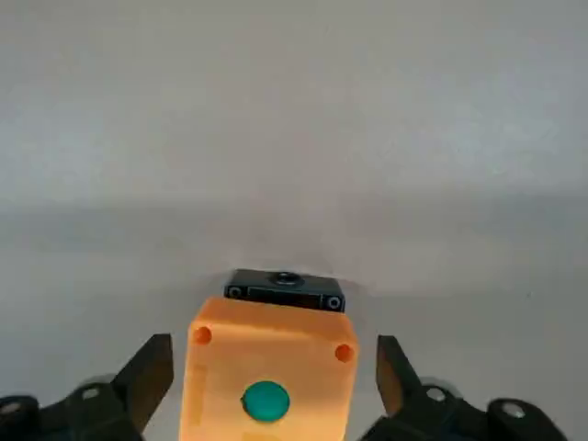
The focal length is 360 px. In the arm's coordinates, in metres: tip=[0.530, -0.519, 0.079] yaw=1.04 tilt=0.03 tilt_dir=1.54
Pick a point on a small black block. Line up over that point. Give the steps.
Small black block: at (284, 289)
Going straight down, the gripper lands at: (276, 341)
Gap right in the image ≈ 0.002 m
Gap up in the image ≈ 0.008 m
Image right, in the arm's axes = (cos(yaw), sin(yaw)) = (cos(1.04), sin(1.04)) = (0.506, 0.862)
Image up, in the arm's axes = (-sin(yaw), cos(yaw)) = (-0.862, 0.506)
Move = gap right × image right + gap up × image up = 0.002 × (0.506, 0.862) + 0.008 × (-0.862, 0.506) = (-0.006, 0.006) m
New position = tip + move = (0.530, -0.519) + (-0.006, 0.006) = (0.524, -0.513) m
Length of the move = √((-0.006)² + 0.006²) = 0.008 m
Lined up before the move (within 0.02 m)? 0.008 < 0.02, so yes
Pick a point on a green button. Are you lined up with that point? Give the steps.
Green button: at (267, 402)
Going straight down, the gripper lands at: (276, 341)
Gap right in the image ≈ -0.005 m
Gap up in the image ≈ -0.027 m
Image right, in the arm's axes = (cos(yaw), sin(yaw)) = (cos(1.04), sin(1.04)) = (0.506, 0.862)
Image up, in the arm's axes = (-sin(yaw), cos(yaw)) = (-0.862, 0.506)
Move = gap right × image right + gap up × image up = -0.005 × (0.506, 0.862) + (-0.027) × (-0.862, 0.506) = (0.021, -0.018) m
New position = tip + move = (0.530, -0.519) + (0.021, -0.018) = (0.551, -0.537) m
Length of the move = √(0.021² + (-0.018)²) = 0.028 m
Lined up (within 0.02 m)? 0.028 ≥ 0.02, so no
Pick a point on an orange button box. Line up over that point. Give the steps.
Orange button box: at (271, 368)
Going straight down, the gripper lands at: (276, 341)
Gap right in the image ≈ -0.002 m
Gap up in the image ≈ -0.012 m
Image right, in the arm's axes = (cos(yaw), sin(yaw)) = (cos(1.04), sin(1.04)) = (0.506, 0.862)
Image up, in the arm's axes = (-sin(yaw), cos(yaw)) = (-0.862, 0.506)
Move = gap right × image right + gap up × image up = -0.002 × (0.506, 0.862) + (-0.012) × (-0.862, 0.506) = (0.009, -0.008) m
New position = tip + move = (0.530, -0.519) + (0.009, -0.008) = (0.539, -0.527) m
Length of the move = √(0.009² + (-0.008)²) = 0.012 m
Lined up before the move (within 0.02 m)? 0.012 < 0.02, so yes
